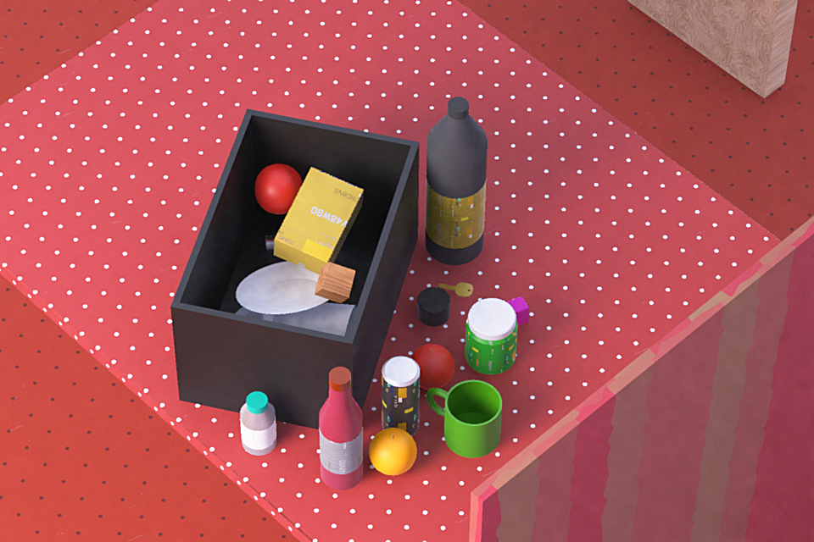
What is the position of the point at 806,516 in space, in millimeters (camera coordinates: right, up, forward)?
(615, -378, 4427)

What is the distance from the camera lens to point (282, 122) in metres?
4.20

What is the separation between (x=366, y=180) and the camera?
4.25 meters

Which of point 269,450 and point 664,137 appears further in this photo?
point 664,137

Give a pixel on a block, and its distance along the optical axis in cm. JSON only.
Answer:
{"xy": [520, 310], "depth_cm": 421.1}

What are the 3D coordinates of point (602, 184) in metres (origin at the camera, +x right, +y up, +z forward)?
(0.300, 0.133, 4.410)

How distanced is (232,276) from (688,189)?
71.4cm

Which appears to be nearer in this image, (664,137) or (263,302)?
(263,302)

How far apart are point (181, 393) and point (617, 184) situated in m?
0.77

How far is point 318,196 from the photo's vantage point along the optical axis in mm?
4149

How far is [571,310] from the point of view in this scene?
4257mm

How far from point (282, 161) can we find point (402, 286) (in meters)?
0.26

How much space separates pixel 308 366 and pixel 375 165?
370mm

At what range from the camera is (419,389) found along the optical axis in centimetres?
404.8

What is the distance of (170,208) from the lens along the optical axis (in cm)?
437.4

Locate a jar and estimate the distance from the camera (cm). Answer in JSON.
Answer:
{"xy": [491, 336], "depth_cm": 410.8}

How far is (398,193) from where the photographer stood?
410.8 centimetres

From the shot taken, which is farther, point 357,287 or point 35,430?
point 35,430

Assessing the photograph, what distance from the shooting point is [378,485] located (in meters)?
4.06
